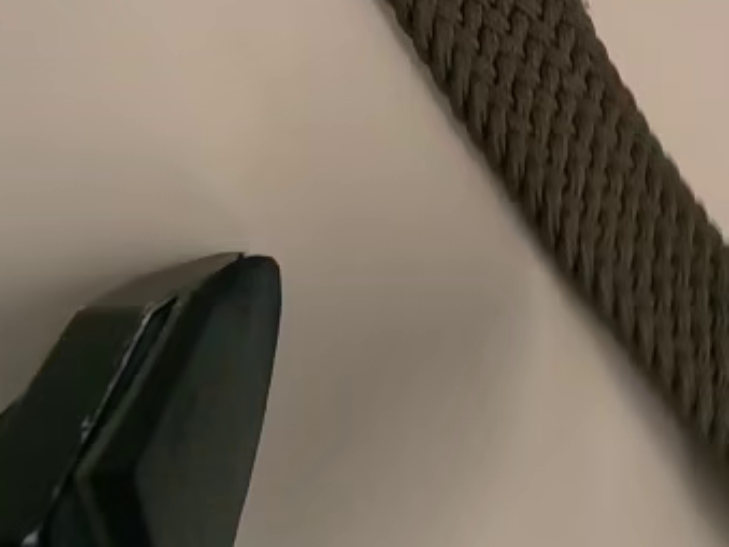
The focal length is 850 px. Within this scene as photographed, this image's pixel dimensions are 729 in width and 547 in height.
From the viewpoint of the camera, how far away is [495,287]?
0.122 meters

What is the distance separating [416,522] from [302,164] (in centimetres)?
4.9

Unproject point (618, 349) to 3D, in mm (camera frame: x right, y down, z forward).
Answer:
(40, 12, 131)

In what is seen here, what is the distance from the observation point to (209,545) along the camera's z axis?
0.251ft

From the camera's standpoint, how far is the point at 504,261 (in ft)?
0.403

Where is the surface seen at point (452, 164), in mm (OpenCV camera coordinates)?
(13, -16, 121)

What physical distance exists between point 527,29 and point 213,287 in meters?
0.067

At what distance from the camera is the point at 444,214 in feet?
0.392

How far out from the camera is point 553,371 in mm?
126

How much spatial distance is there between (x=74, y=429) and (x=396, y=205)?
0.203ft

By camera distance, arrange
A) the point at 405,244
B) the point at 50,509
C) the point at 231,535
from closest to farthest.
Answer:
the point at 50,509 < the point at 231,535 < the point at 405,244

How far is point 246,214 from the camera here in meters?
0.107

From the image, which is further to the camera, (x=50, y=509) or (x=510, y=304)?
(x=510, y=304)

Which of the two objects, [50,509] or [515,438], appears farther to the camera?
[515,438]

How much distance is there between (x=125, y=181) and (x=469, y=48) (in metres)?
0.050

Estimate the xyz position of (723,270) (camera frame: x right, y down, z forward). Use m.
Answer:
(0.059, -0.001, 0.133)

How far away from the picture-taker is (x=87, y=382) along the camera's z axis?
6.8 centimetres

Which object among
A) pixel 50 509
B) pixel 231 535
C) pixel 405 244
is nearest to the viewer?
pixel 50 509

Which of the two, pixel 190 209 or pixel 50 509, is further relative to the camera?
pixel 190 209

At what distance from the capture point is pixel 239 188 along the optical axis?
0.107 metres

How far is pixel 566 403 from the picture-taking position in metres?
0.127

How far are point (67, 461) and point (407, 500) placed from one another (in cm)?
6.0
